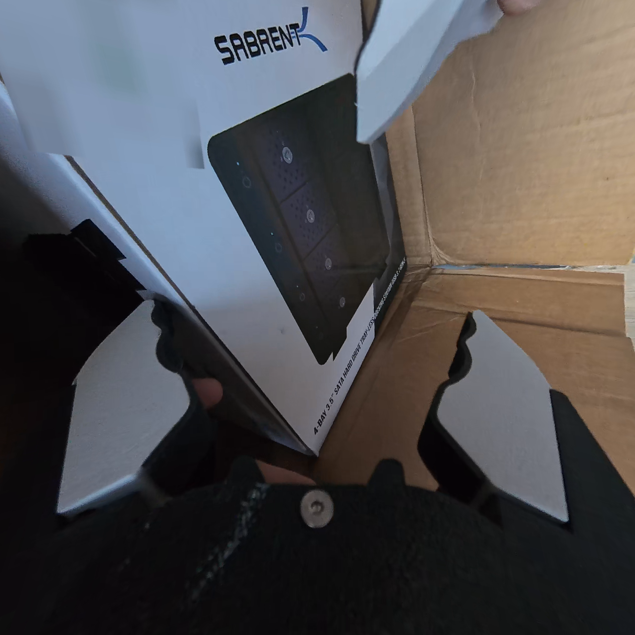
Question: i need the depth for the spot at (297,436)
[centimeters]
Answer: 19

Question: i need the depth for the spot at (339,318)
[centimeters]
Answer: 21

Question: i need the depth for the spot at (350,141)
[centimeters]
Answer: 20

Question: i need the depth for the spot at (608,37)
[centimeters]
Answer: 15

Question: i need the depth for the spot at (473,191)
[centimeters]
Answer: 24

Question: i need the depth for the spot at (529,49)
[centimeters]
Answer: 17

